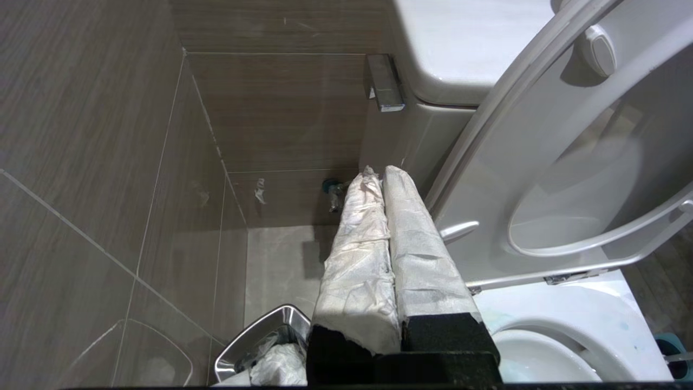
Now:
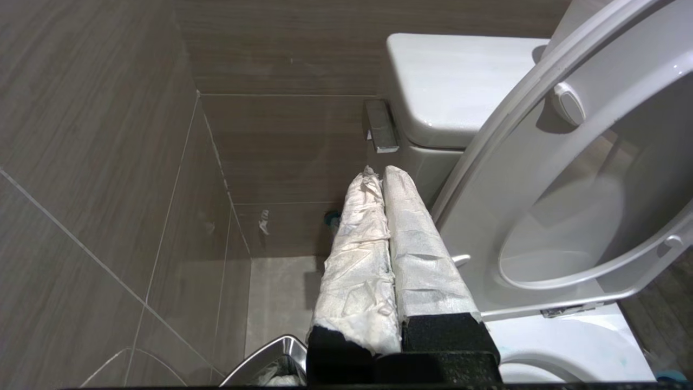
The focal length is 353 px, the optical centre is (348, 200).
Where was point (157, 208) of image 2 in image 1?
[144, 175]
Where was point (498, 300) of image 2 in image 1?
[504, 267]
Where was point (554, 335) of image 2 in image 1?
[556, 301]
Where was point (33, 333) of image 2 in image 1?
[5, 311]
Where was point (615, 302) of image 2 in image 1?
[618, 268]
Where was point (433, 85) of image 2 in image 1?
[443, 35]
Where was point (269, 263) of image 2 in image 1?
[266, 233]
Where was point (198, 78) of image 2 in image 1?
[183, 34]
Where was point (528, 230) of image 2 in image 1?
[539, 195]
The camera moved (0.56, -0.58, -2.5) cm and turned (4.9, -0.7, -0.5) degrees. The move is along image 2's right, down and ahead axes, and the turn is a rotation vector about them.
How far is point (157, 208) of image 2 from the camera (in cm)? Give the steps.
In image 1: (144, 175)
Lens distortion: small
Without the rotation = (144, 175) rotated by (-4.9, 0.7, 0.5) degrees = (150, 204)
Shift in x = 150 - 157 = -7 px, too small to triangulate
Estimated depth ≈ 40.6 cm
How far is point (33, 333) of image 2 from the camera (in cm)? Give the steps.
In image 1: (5, 311)
Lens distortion: small
Without the rotation = (5, 311) rotated by (-4.9, 0.7, 0.5) degrees = (2, 341)
Shift in x = 2 - 33 = -31 px
Pixels from centre = 2 - 348 = -346 px
Depth = (focal length * move right - pixels from centre * move ahead) / shift = (353 * 0.56 - (-346) * (-2.5)) / (-31) = (197.68 - 865) / (-31) = -667.32 / (-31) = 21.5 cm
